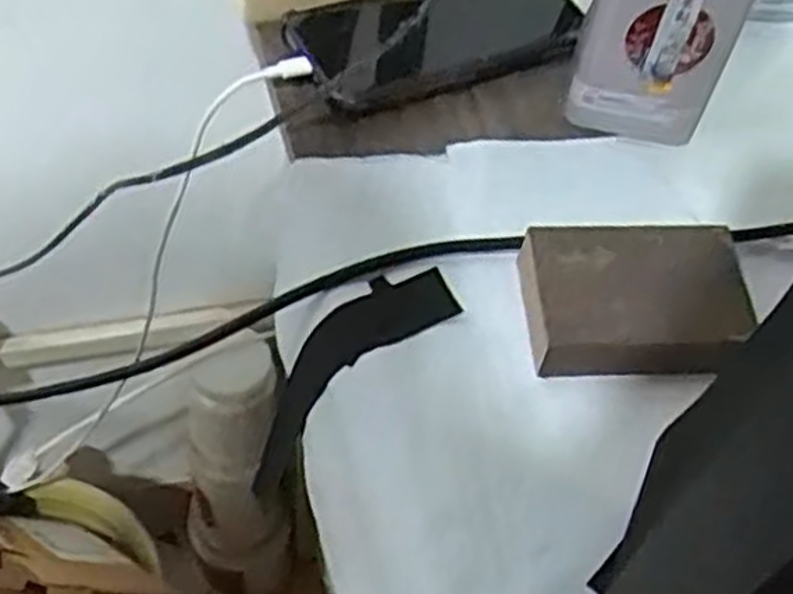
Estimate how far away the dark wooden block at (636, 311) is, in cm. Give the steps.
Opposite edges: (523, 305), (751, 299)
Real size: about 10.6 cm
Size in the image = sqrt((751 - 523)^2 + (305 - 299)^2) = 228 px
Focal length: about 940 px
Distance = focal length * real size / size in the image = 940 * 10.6 / 228 = 43.7 cm
